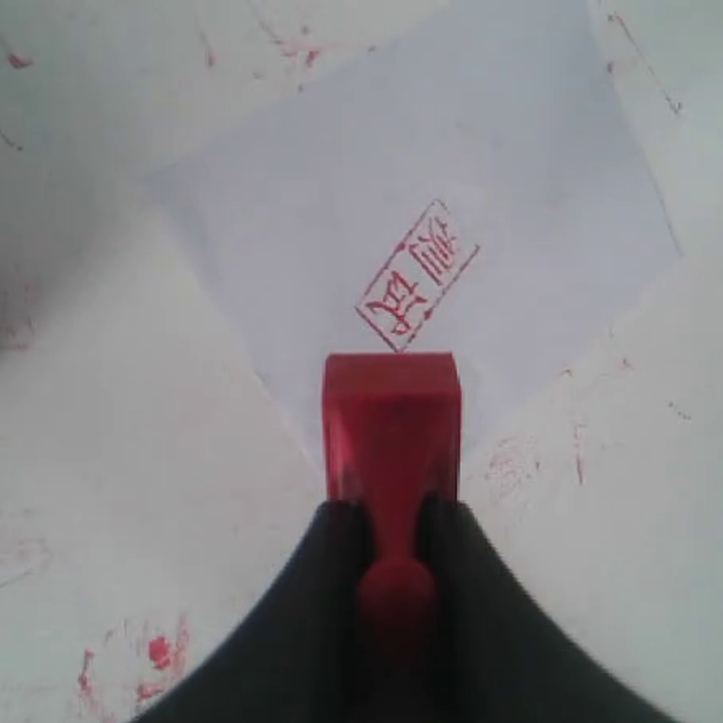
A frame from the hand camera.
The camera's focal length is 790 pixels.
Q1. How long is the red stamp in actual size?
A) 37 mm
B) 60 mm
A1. A

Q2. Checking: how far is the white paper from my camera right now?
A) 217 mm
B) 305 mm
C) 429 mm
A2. A

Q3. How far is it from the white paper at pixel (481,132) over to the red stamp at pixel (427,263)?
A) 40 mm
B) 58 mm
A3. A

